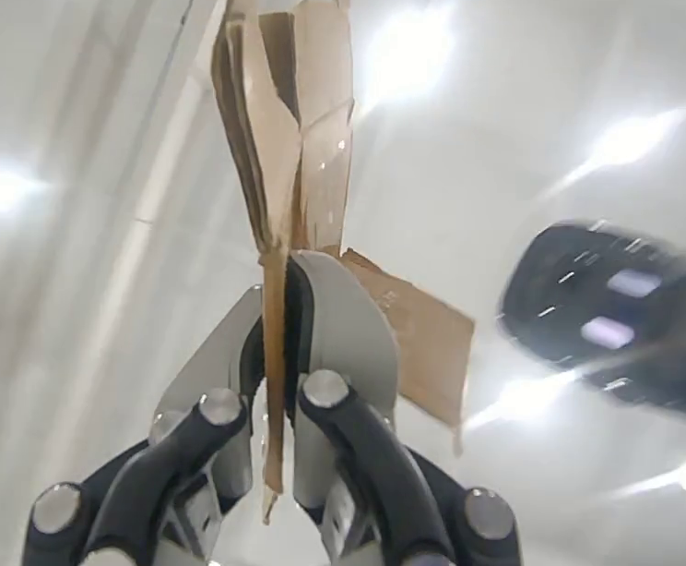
Behind the carton at (286,121), at a greater camera distance, sits the point at (217,235), by 4.13 metres.
Of the point at (135,319) and the point at (640,278), the more distant from the viewpoint is the point at (135,319).
The point at (567,435) has a depth from the camera of 3.67 metres.
The point at (620,345) lies at roughly 0.44 metres from the camera.
